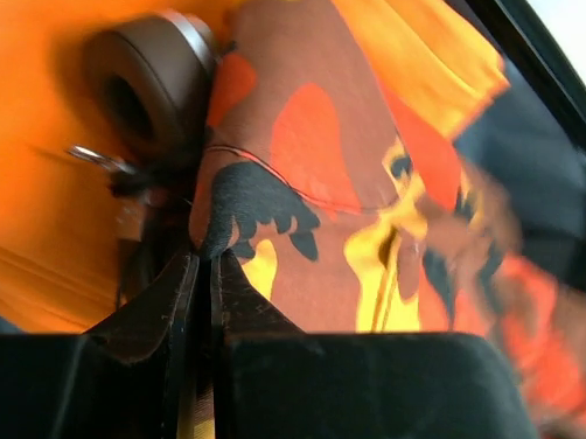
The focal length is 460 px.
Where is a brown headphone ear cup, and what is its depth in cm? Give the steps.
Position in the image: (148, 76)
Endpoints: (134, 20), (177, 148)
Apparent span = sqrt((177 - 134)^2 + (148 - 20)^2) = 135 px
Real span ≈ 5.7 cm
Depth = focal length * real span / apparent span = 460 * 5.7 / 135 = 19.4 cm
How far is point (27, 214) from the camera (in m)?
0.220
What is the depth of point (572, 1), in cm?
35.1
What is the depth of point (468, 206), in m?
0.300
